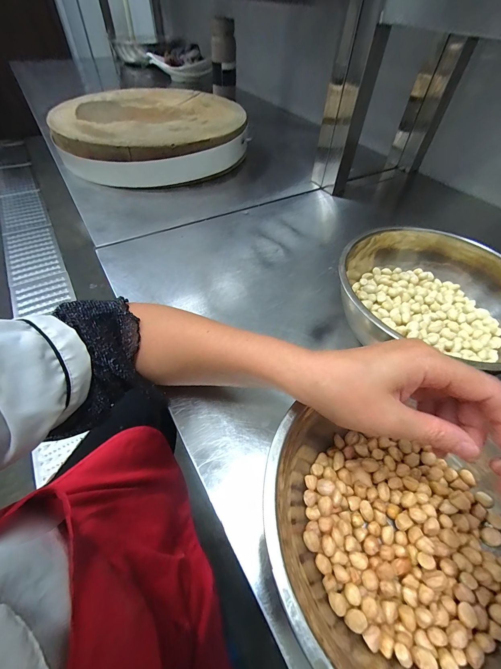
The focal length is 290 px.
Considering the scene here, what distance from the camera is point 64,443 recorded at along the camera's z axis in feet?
1.90

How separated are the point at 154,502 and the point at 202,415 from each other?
0.32m

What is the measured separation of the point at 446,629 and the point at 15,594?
277mm

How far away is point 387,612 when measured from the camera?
0.20 metres

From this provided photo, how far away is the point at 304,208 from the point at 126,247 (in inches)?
14.29

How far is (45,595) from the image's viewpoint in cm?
18.6

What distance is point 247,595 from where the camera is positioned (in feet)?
2.66

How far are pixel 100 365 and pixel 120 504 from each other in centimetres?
35.3

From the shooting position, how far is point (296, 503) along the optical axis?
0.811 ft

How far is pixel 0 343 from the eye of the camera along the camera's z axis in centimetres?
20.1

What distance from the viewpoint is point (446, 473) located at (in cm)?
26.2

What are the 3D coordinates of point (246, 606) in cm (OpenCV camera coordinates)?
(-1.2, 75.4, 79.4)

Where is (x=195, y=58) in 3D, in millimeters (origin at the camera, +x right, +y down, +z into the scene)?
(-232, -1161, 1208)

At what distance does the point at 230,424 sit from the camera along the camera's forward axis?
29.9 centimetres

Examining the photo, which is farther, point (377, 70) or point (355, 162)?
point (355, 162)

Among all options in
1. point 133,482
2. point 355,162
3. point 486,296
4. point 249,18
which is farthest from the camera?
point 249,18

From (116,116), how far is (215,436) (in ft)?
2.73

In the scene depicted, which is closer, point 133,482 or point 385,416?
point 385,416

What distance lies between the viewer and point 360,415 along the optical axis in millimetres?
185

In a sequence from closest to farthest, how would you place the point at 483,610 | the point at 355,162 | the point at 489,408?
the point at 489,408 < the point at 483,610 < the point at 355,162

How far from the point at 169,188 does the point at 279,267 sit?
0.35m

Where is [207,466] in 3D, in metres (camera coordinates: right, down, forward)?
(-0.041, 0.126, 0.274)
